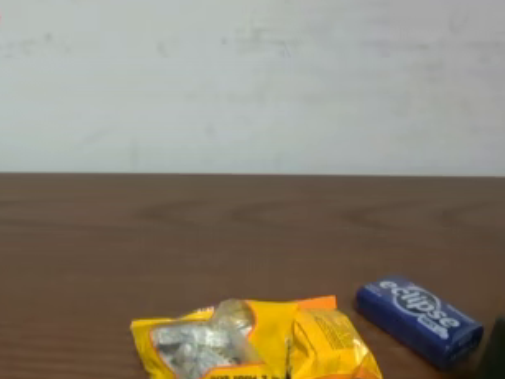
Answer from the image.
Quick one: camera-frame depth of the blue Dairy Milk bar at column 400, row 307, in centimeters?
35.9 centimeters
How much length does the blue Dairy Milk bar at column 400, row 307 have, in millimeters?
78 millimeters
